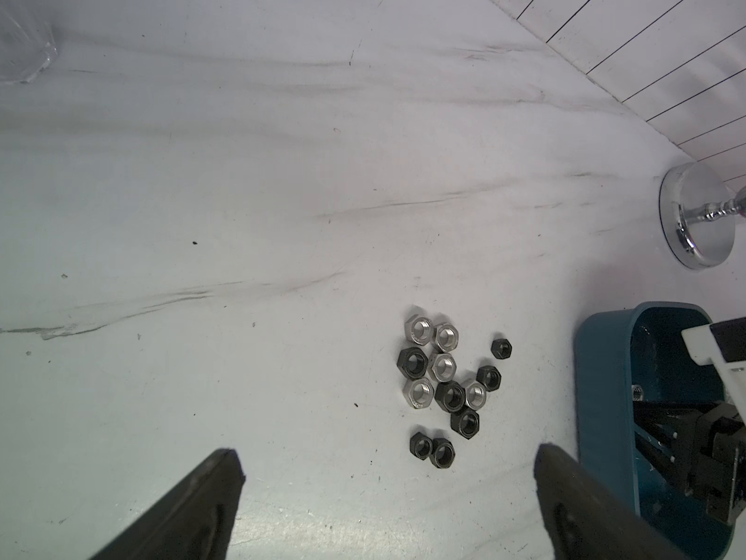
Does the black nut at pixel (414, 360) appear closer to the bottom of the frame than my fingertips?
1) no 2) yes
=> 1) no
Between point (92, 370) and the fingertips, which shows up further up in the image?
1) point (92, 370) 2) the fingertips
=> 1) point (92, 370)
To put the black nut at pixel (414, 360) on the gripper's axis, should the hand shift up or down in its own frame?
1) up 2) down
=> 2) down
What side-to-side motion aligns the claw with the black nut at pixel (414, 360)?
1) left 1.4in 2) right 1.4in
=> 2) right 1.4in
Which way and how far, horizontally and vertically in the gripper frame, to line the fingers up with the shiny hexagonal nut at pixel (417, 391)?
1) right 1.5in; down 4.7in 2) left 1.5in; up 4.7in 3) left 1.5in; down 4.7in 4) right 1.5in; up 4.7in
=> 1) right 1.5in; down 4.7in
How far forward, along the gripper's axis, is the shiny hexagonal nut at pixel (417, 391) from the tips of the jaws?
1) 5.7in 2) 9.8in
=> 1) 5.7in
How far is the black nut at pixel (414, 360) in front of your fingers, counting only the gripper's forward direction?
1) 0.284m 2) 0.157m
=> 2) 0.157m
